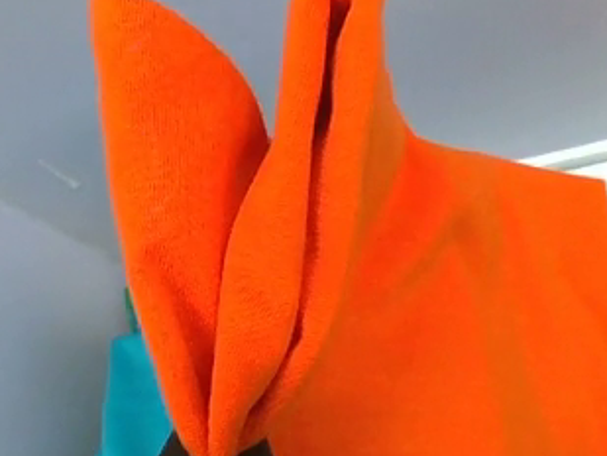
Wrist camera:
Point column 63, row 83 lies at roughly 33.6 cm from the camera.
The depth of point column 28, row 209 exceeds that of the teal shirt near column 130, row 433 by 6.7 cm.
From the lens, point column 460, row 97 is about 36.8 cm away.
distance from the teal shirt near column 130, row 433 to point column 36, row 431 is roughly 7.3 cm
